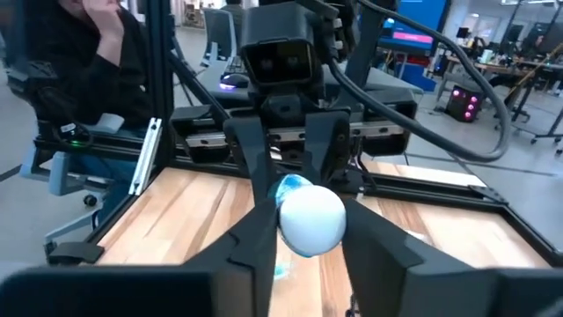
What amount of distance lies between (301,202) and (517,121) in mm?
5488

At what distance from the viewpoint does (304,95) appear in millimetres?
212

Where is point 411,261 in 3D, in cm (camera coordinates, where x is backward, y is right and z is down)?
(-6.0, 2.8, 2.2)

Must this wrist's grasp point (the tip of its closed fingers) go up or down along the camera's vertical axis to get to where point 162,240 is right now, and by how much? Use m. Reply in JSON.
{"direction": "down", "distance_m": 0.103}

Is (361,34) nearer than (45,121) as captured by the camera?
Yes

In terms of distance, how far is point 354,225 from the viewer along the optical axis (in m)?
0.09

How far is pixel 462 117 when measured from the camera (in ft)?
14.09

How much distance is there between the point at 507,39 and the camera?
13.695ft

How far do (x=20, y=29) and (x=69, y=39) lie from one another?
0.249ft

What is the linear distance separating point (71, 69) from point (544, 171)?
13.620 ft

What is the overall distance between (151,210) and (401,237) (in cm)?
48.8

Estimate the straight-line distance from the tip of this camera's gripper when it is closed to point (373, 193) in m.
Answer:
0.54

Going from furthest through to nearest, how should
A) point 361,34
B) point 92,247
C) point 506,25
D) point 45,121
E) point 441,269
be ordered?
point 506,25 → point 45,121 → point 361,34 → point 92,247 → point 441,269

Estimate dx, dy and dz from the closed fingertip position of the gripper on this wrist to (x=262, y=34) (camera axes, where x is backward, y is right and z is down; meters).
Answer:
(-0.069, -0.022, -0.097)

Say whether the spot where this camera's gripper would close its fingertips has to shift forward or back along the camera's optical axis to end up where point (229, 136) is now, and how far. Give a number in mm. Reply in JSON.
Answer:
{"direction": "forward", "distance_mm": 98}

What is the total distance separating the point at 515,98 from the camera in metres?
4.10

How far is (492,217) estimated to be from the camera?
59.9 centimetres

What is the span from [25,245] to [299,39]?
174.7 cm

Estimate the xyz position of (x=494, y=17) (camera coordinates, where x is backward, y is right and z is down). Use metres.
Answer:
(-4.273, 3.225, -2.145)

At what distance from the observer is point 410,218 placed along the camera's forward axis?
55.8 cm

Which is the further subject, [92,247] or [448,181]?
[448,181]

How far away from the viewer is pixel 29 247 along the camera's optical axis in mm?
1329

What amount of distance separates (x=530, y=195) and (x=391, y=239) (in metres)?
3.34

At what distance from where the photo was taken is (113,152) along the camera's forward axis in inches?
23.86

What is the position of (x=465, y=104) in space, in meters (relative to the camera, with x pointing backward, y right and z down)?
(-4.248, 2.766, -0.824)

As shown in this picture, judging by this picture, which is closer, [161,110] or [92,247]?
[92,247]

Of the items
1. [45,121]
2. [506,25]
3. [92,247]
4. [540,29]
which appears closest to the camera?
[92,247]
